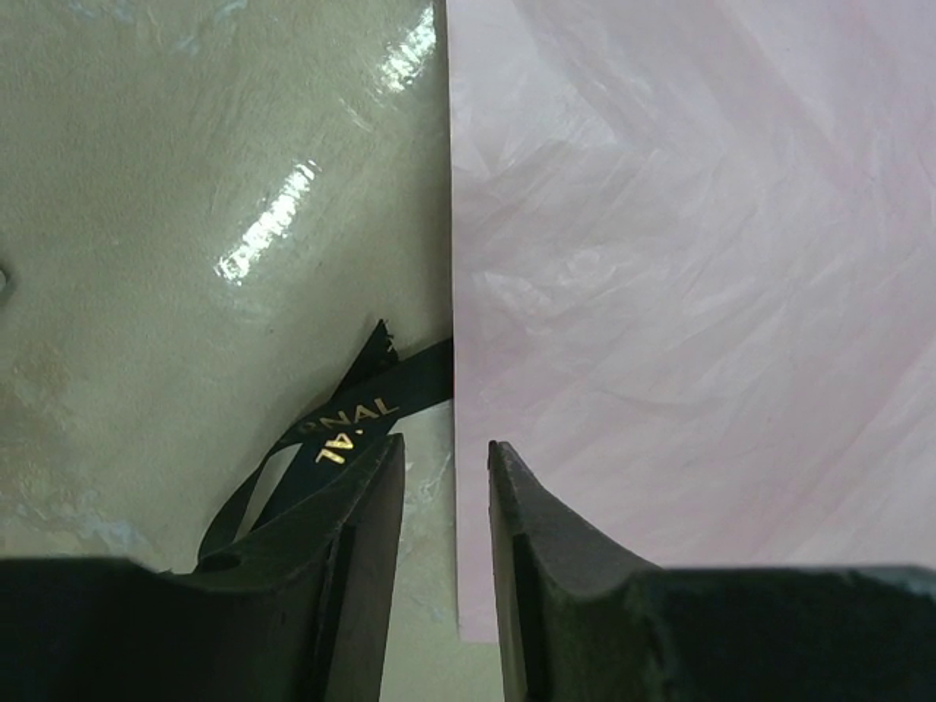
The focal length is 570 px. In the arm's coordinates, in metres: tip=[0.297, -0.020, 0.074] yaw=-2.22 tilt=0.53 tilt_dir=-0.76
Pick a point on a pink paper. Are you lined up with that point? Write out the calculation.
Pink paper: pixel (696, 242)
Spot straight below the gripper: (441, 377)
Gap right in the picture: about 0.084 m
Gap up in the picture: about 0.048 m
Picture right, in the arm's axes = (cos(yaw), sin(yaw)) = (cos(-2.22), sin(-2.22)) = (-0.605, -0.797)
Picture up, in the arm's axes = (-sin(yaw), cos(yaw)) = (0.797, -0.605)
Move = gap right * picture right + gap up * picture up = 0.084 * (-0.605, -0.797) + 0.048 * (0.797, -0.605) = (-0.013, -0.096) m
Goal = tip + move = (0.297, -0.020) + (-0.013, -0.096) = (0.284, -0.116) m
Distance to move = sqrt((-0.013)^2 + (-0.096)^2) = 0.097 m
Lined up (within 0.02 m)? 0.097 >= 0.02, so no
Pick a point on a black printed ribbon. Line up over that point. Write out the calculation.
Black printed ribbon: pixel (385, 388)
Spot straight below the gripper: (441, 377)
Gap right in the picture: about -0.019 m
Gap up in the picture: about -0.002 m
Picture right, in the arm's axes = (cos(yaw), sin(yaw)) = (cos(-2.22), sin(-2.22)) = (-0.605, -0.797)
Picture up, in the arm's axes = (-sin(yaw), cos(yaw)) = (0.797, -0.605)
Move = gap right * picture right + gap up * picture up = -0.019 * (-0.605, -0.797) + (-0.002) * (0.797, -0.605) = (0.010, 0.016) m
Goal = tip + move = (0.297, -0.020) + (0.010, 0.016) = (0.307, -0.004) m
Distance to move = sqrt(0.010^2 + 0.016^2) = 0.019 m
Lined up already (within 0.02 m)? 0.019 < 0.02, so yes
